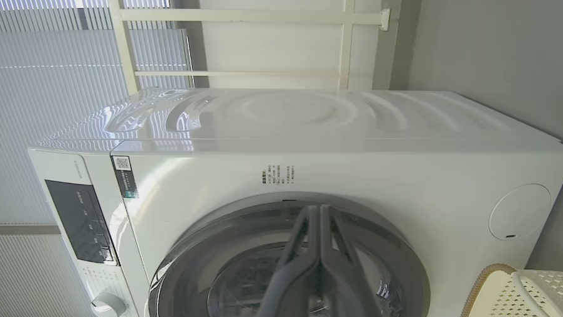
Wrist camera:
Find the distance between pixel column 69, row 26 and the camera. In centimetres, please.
97.1
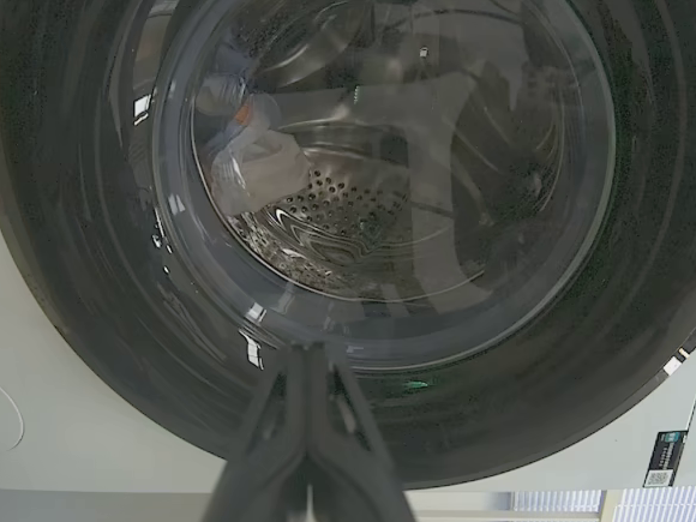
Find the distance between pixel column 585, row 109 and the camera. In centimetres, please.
33.2
